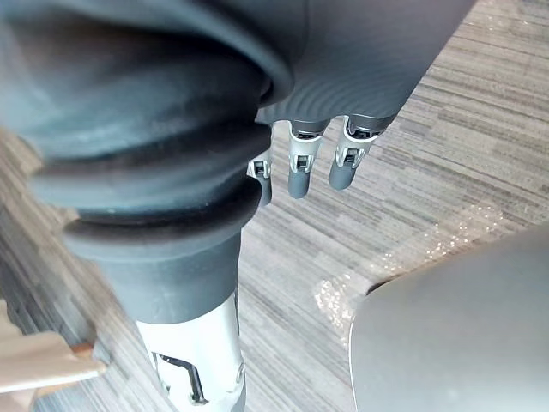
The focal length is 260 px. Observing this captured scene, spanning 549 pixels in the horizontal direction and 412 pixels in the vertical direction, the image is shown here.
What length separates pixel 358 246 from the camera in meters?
0.568

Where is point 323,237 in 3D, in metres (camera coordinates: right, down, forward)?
(0.128, 0.046, 0.596)

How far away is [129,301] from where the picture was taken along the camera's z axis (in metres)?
0.068

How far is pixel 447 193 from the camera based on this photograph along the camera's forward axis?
520 mm

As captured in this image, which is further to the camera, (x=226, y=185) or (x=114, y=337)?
(x=114, y=337)

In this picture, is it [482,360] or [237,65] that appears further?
[482,360]

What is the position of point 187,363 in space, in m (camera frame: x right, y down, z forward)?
(-0.025, 0.046, 0.081)

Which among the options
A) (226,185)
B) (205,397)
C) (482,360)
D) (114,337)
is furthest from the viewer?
(114,337)

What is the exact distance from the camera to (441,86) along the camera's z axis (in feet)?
1.802

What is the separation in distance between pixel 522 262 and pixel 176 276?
14.7cm

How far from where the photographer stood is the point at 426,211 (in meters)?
0.529

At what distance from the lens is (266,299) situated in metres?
0.630

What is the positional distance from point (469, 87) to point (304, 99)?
2.130 ft

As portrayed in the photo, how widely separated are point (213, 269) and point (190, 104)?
0.136ft

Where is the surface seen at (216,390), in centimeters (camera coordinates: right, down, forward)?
(-1.8, 6.2, 9.2)

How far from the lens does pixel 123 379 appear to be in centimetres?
80.4

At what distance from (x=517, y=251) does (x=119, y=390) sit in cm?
103.8

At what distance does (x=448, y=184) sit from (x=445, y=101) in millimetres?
180

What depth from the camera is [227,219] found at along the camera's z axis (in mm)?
64

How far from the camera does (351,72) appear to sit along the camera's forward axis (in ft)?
0.234

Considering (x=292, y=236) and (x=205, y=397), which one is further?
(x=292, y=236)

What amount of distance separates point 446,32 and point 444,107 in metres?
0.607

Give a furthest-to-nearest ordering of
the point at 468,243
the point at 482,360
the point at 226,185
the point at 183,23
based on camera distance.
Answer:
the point at 468,243 > the point at 482,360 > the point at 226,185 > the point at 183,23
